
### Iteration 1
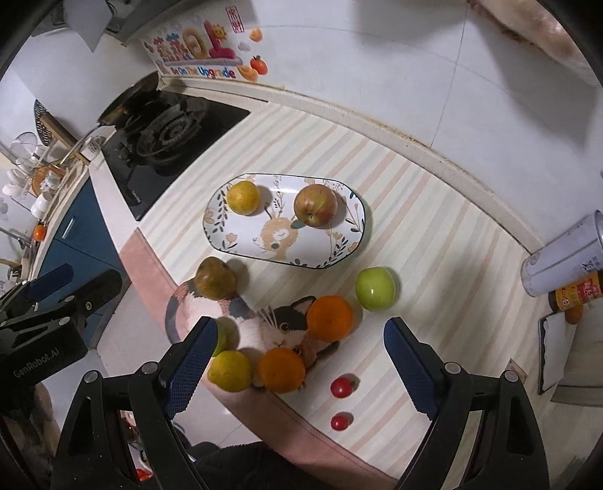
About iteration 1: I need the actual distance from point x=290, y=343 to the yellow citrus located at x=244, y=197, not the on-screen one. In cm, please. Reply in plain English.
Point x=290, y=343 and the yellow citrus located at x=244, y=197 are 23.9 centimeters apart.

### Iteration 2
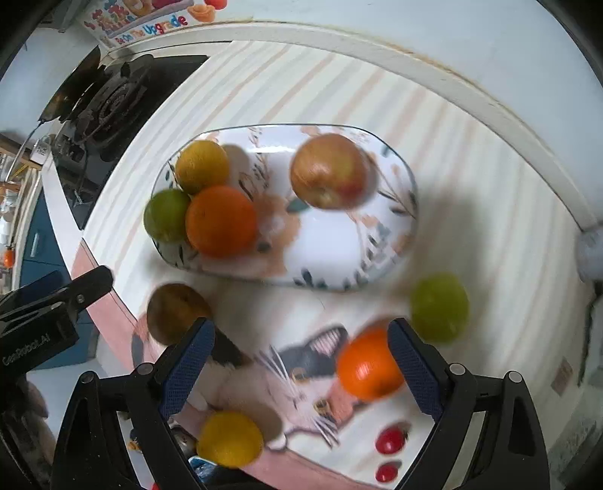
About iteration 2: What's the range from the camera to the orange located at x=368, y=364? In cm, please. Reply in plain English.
The camera sees the orange located at x=368, y=364 at a depth of 15.5 centimeters.
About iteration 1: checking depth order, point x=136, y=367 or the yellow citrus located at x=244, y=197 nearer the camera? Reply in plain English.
Comparing point x=136, y=367 with the yellow citrus located at x=244, y=197, the nearer to the camera is the yellow citrus located at x=244, y=197.
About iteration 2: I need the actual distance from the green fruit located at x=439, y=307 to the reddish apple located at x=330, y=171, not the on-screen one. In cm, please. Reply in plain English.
Straight-line distance, the green fruit located at x=439, y=307 to the reddish apple located at x=330, y=171: 13.2 centimeters.
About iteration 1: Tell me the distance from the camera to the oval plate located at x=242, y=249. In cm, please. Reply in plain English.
From where the picture was taken, the oval plate located at x=242, y=249 is about 37.3 centimeters away.
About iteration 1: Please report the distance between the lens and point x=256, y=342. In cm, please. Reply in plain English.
The scene depth at point x=256, y=342 is 33.6 centimeters.
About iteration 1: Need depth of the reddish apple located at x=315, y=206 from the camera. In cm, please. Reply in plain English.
The reddish apple located at x=315, y=206 lies at roughly 32.5 centimeters from the camera.
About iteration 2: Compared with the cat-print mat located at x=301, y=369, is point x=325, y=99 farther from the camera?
Yep
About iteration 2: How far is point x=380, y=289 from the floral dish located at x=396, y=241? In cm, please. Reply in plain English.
The distance of point x=380, y=289 from the floral dish located at x=396, y=241 is about 4.8 centimeters.
